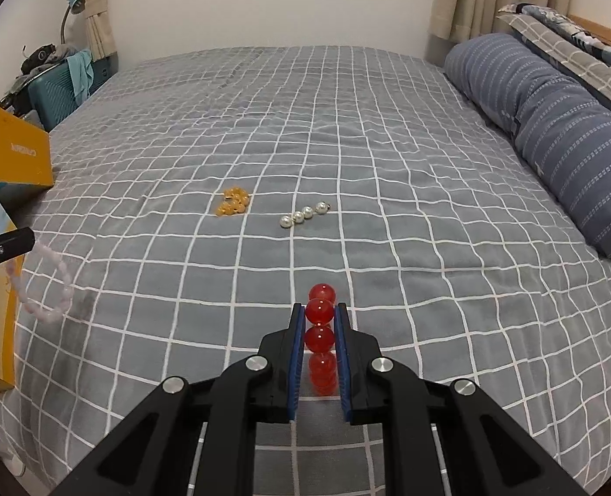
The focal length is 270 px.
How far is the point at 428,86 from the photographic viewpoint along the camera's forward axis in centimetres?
69.0

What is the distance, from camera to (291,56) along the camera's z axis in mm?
782

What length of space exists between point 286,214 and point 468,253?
7.87 inches

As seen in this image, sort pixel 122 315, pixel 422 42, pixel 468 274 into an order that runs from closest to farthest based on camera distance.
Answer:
pixel 122 315 < pixel 468 274 < pixel 422 42

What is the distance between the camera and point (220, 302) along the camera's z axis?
0.21 metres

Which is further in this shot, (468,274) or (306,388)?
(468,274)

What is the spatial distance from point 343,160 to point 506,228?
0.25m

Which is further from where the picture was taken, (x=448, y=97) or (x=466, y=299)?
(x=448, y=97)

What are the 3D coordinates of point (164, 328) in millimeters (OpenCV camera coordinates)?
(-118, 66, 194)

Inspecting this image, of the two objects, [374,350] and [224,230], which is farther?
[224,230]

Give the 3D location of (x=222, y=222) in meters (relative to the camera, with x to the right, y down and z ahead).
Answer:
(-0.088, -0.027, 0.274)

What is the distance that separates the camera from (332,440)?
0.481 ft

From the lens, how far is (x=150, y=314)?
20.0cm

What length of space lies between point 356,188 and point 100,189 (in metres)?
0.39

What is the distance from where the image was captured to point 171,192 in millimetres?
313

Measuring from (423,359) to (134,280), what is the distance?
265mm

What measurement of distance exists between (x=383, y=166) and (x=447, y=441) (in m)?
0.36

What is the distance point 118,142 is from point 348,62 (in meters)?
0.74

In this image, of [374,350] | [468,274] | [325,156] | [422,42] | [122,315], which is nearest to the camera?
[374,350]

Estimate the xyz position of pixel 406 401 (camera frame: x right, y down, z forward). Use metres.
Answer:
(0.026, 0.041, 0.060)

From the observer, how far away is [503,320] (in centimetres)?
20.0

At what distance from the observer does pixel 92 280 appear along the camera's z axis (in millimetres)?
218

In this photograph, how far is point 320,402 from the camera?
16.6 cm
